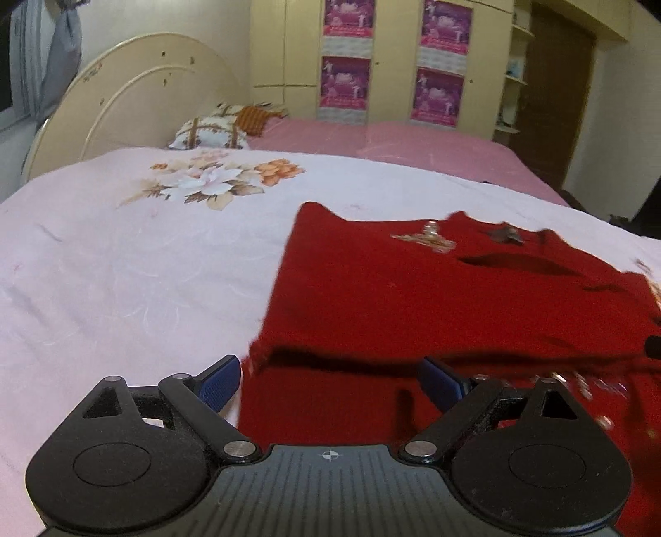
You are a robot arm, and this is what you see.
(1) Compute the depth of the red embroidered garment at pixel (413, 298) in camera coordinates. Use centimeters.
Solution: I'd say 18.9 centimeters.
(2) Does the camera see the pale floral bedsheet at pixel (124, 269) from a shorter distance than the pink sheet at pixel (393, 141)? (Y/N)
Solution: Y
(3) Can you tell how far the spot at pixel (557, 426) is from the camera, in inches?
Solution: Roughly 2.2 inches from the viewpoint.
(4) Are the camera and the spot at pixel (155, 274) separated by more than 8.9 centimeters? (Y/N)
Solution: Y
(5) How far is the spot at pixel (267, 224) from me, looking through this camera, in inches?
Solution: Its depth is about 9.7 inches.
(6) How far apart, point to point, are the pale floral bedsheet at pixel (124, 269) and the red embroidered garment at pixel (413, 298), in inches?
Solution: Around 8.2 inches, point to point.
